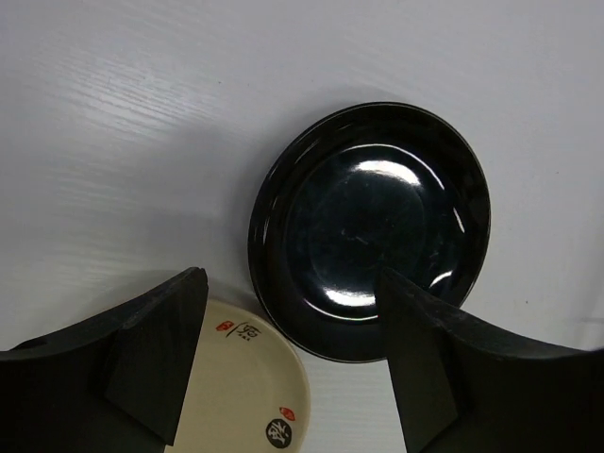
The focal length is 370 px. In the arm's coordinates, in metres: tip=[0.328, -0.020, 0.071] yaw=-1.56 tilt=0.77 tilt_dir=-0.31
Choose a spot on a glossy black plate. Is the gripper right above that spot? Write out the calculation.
Glossy black plate: at (378, 188)
Going straight down, the gripper lands at: (269, 251)
Offset right in the picture ≈ 0.065 m
Offset up in the picture ≈ 0.029 m
Picture right, in the arm's axes = (cos(yaw), sin(yaw)) = (cos(-1.56), sin(-1.56)) = (0.011, -1.000)
Picture up, in the arm's axes = (-sin(yaw), cos(yaw)) = (1.000, 0.011)
Move = offset right * picture right + offset up * picture up = 0.065 * (0.011, -1.000) + 0.029 * (1.000, 0.011) = (0.030, -0.065) m
Target = tip + move = (0.328, -0.020) + (0.030, -0.065) = (0.358, -0.085) m
Length of the move = sqrt(0.030^2 + (-0.065)^2) = 0.072 m
Lined up (within 0.02 m)? 0.072 >= 0.02, so no
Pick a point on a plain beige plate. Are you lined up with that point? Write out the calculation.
Plain beige plate: at (248, 392)
Going straight down, the gripper lands at: (269, 251)
Offset right in the picture ≈ -0.011 m
Offset up in the picture ≈ -0.086 m
Picture right, in the arm's axes = (cos(yaw), sin(yaw)) = (cos(-1.56), sin(-1.56)) = (0.011, -1.000)
Picture up, in the arm's axes = (-sin(yaw), cos(yaw)) = (1.000, 0.011)
Move = offset right * picture right + offset up * picture up = -0.011 * (0.011, -1.000) + (-0.086) * (1.000, 0.011) = (-0.086, 0.010) m
Target = tip + move = (0.328, -0.020) + (-0.086, 0.010) = (0.242, -0.010) m
Length of the move = sqrt((-0.086)^2 + 0.010^2) = 0.087 m
Lined up (within 0.02 m)? 0.087 >= 0.02, so no
